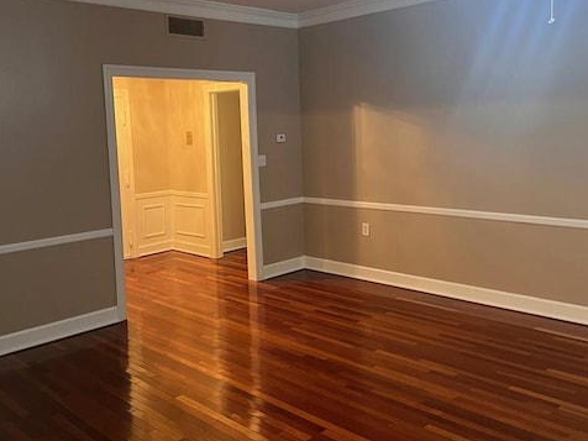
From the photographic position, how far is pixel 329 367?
12.3 feet

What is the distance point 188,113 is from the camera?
686cm

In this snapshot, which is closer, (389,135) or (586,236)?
(586,236)

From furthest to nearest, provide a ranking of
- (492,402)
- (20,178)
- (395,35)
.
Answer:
(395,35)
(20,178)
(492,402)

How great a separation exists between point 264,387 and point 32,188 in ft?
7.13

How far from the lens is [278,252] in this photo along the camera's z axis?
5.96m

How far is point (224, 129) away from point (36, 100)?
299 cm

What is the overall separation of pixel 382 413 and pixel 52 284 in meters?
2.58

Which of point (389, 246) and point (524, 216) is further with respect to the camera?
point (389, 246)

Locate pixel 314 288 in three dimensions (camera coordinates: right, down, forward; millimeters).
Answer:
(186, 630, 5496)

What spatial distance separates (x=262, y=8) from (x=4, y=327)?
3469mm

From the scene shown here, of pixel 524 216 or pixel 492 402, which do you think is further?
pixel 524 216

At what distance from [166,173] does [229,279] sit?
203 centimetres

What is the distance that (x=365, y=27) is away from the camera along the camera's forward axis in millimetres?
5296

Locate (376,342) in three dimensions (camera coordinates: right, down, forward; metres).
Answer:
(0.57, 0.85, 4.15)

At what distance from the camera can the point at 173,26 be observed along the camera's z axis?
15.7 ft

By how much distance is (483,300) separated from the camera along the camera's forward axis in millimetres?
4935

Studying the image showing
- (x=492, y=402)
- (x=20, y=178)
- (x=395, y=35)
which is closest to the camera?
(x=492, y=402)

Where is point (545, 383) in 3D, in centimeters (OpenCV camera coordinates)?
(144, 93, 349)

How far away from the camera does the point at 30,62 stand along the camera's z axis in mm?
3965

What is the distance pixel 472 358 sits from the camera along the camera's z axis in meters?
3.85

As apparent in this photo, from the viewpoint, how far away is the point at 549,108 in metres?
4.35

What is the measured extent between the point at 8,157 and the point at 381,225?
325 cm
